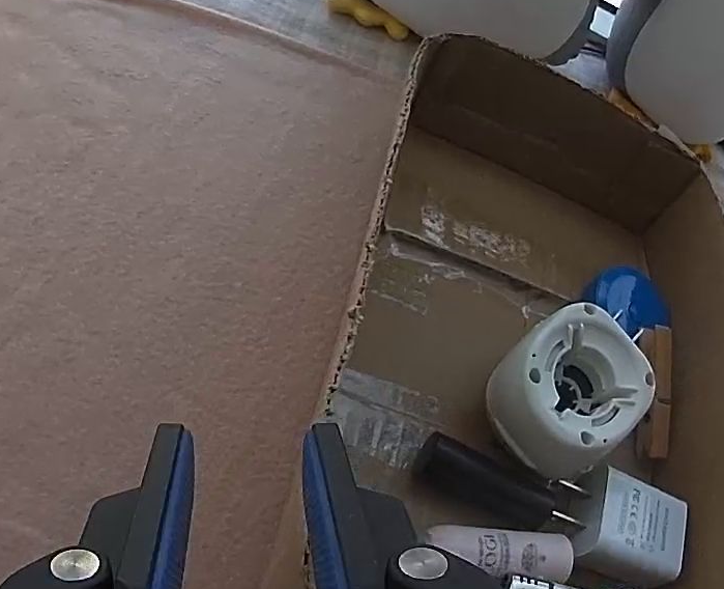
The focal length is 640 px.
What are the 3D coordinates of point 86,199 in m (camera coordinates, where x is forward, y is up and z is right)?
(0.241, 0.039, -0.112)

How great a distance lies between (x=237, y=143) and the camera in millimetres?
285

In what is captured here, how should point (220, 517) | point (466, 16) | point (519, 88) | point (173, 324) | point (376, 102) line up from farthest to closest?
point (466, 16) > point (376, 102) > point (519, 88) > point (173, 324) > point (220, 517)

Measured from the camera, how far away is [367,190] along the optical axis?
0.969 ft

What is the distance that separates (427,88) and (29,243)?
7.91 inches

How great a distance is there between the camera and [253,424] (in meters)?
0.21

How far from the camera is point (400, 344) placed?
0.25 m

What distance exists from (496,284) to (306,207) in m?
0.09

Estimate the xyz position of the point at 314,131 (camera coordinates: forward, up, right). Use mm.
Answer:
(306, 80, -22)

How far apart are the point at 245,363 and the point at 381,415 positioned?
0.172ft

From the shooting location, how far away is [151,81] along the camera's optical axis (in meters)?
0.29

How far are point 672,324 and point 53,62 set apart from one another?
0.33 meters

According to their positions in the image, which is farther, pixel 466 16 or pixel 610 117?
pixel 466 16

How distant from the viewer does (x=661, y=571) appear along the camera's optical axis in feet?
0.67

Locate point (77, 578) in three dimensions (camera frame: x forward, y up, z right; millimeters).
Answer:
(71, -38, -36)

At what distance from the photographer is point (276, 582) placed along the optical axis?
176 mm

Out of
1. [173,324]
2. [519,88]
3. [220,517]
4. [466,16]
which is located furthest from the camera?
[466,16]

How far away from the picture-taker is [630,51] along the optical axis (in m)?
0.41

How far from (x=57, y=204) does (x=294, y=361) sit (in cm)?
11.5

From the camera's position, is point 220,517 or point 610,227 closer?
point 220,517

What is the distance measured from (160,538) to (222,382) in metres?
0.14

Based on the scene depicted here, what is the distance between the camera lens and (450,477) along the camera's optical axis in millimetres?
209

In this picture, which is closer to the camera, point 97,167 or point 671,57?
point 97,167
